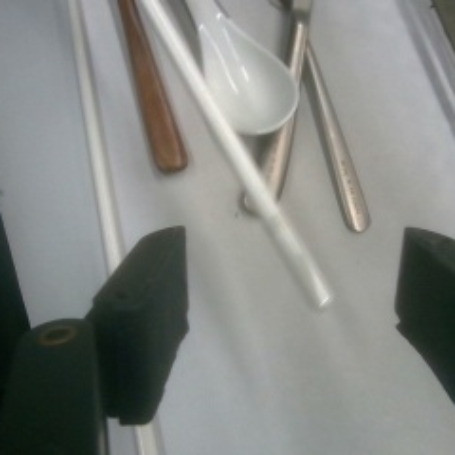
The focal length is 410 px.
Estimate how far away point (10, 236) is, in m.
0.180
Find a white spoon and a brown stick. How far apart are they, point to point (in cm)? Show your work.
White spoon: pixel (249, 78), depth ≈ 20.5 cm
Brown stick: pixel (167, 150), depth ≈ 19.5 cm
Gap in the image plane ≈ 5.4 cm
Depth gap = 20.5 − 19.5 = 1.0 cm
Straight-line distance = √(gap in the image plane² + depth gap²) = √(5.4² + 1.0²) = 5.5 cm
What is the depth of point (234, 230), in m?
0.202
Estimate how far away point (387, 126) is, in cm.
23.1
